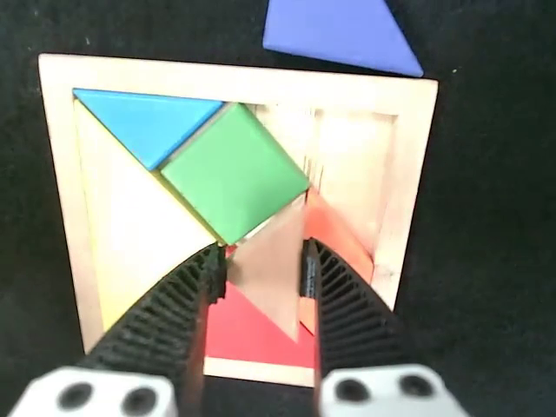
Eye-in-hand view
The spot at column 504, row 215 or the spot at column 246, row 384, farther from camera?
The spot at column 246, row 384
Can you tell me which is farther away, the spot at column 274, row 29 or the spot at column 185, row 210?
The spot at column 185, row 210
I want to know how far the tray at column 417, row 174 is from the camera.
0.126 metres
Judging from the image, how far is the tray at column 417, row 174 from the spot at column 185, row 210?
0.079 metres
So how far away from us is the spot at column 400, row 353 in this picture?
0.086 metres
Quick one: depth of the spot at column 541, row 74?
0.118 metres
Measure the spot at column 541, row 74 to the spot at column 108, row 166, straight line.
0.141 metres
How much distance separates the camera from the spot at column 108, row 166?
0.136 metres
